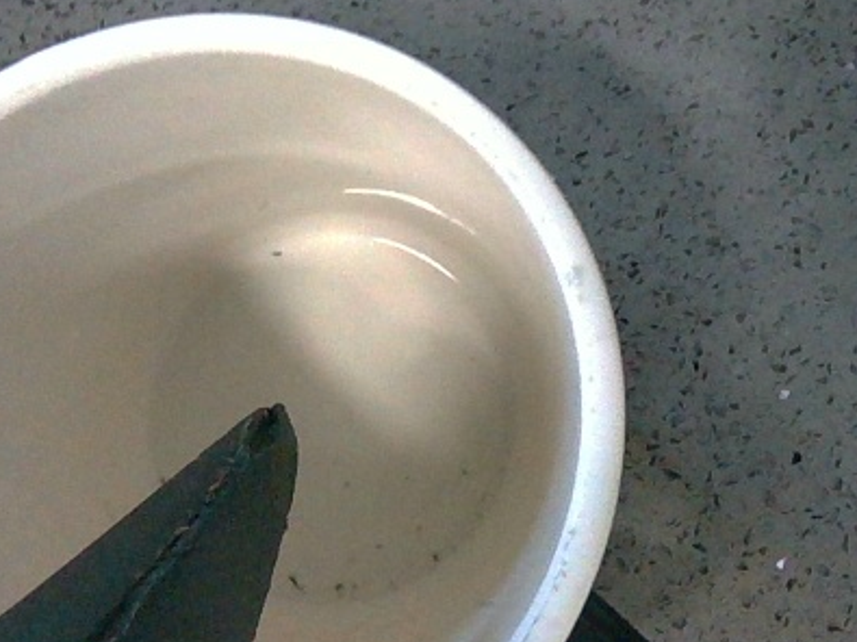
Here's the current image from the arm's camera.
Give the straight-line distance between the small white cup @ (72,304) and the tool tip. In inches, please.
3.8 inches.

